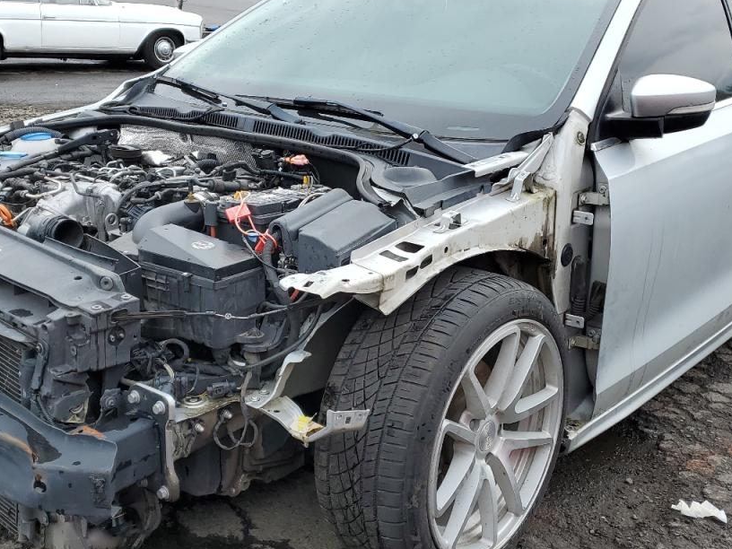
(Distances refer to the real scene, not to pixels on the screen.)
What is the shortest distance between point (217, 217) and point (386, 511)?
3.21 ft

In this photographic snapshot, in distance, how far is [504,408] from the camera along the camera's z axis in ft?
8.99

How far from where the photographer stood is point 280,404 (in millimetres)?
2360

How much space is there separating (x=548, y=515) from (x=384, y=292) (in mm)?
1260

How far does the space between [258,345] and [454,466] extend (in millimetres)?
705

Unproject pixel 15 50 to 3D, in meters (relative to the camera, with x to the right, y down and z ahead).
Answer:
(-5.23, -3.34, 13.56)

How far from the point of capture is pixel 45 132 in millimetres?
3658

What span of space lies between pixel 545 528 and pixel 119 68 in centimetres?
1363

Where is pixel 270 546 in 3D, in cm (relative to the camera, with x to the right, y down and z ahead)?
(-30, 85, 287)

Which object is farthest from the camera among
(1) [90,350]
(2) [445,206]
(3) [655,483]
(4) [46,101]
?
(4) [46,101]

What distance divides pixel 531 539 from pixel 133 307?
1.52 meters

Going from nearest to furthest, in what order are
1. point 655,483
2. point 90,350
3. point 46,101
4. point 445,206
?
point 90,350, point 445,206, point 655,483, point 46,101

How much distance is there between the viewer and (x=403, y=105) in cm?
319

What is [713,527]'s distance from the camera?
312 centimetres

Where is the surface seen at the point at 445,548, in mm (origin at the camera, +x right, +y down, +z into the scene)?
(218, 756, 2569)

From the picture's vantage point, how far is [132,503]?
2.41 meters

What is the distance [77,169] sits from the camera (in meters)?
3.38

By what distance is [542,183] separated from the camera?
2856 mm

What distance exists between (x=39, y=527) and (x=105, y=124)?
5.68 ft

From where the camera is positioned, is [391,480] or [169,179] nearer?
[391,480]

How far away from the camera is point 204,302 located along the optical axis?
237 centimetres

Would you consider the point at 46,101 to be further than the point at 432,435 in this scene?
Yes

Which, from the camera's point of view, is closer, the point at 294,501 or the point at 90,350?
the point at 90,350
